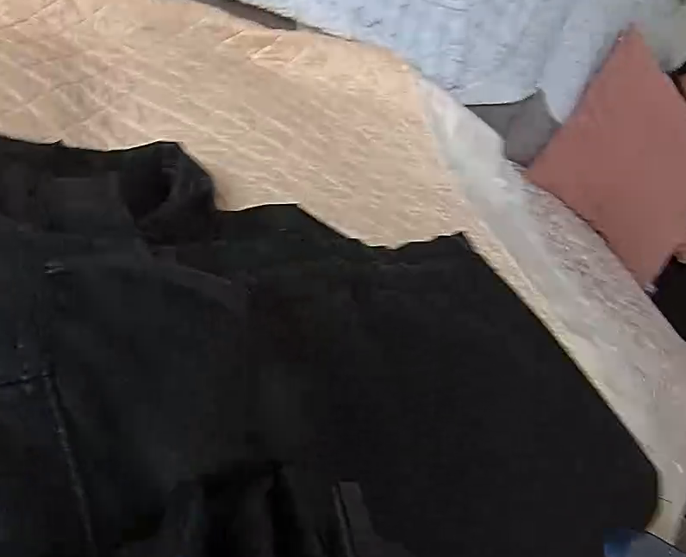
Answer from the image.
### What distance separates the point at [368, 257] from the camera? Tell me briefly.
About 29.7 cm from the camera.

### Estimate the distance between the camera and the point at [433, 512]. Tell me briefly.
It's 20.0 cm away.

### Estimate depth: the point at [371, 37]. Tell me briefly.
It's about 56.0 cm away.

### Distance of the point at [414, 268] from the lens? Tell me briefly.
Its depth is about 31.5 cm.

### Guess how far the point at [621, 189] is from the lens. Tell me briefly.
Somewhere near 92.6 cm.

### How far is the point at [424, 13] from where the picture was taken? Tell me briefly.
It's roughly 58.8 cm from the lens.

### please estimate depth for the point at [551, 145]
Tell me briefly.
Close to 93.3 cm.

